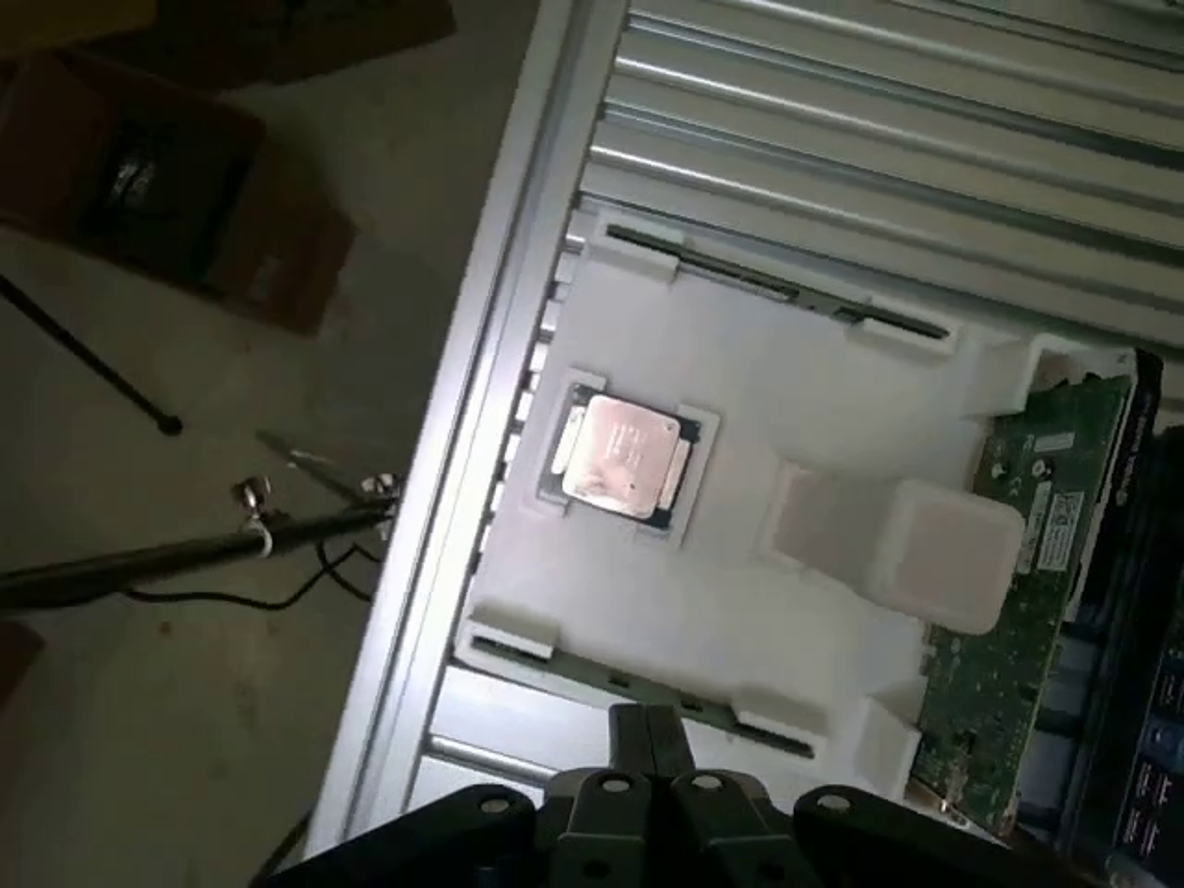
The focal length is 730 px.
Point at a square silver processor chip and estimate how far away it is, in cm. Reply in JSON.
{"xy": [622, 452], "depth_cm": 28.4}
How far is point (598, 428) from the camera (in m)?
0.285
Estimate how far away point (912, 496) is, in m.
0.153
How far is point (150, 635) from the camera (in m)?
1.172
